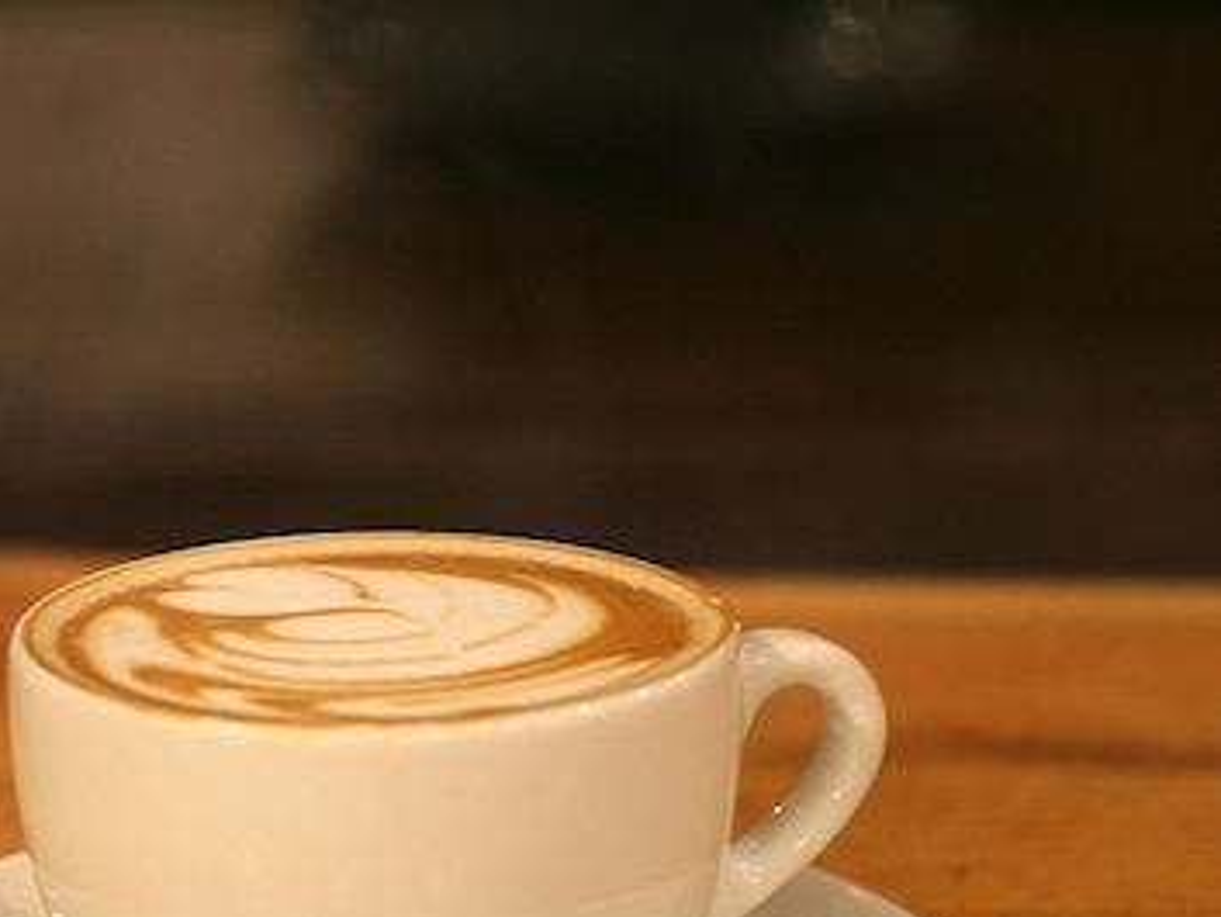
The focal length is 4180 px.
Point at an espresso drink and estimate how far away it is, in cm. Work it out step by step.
Position in the image: (371, 631)
Edges: (25, 638), (731, 624)
Span in the image = sqrt((731 - 25)^2 + (638 - 624)^2) = 706 px
Actual span: about 8.9 cm
Depth = focal length * actual span / span in the image = 4180 * 8.9 / 706 = 52.7 cm
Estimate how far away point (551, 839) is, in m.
0.499
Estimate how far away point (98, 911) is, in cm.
51.8
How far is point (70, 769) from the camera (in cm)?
51.3
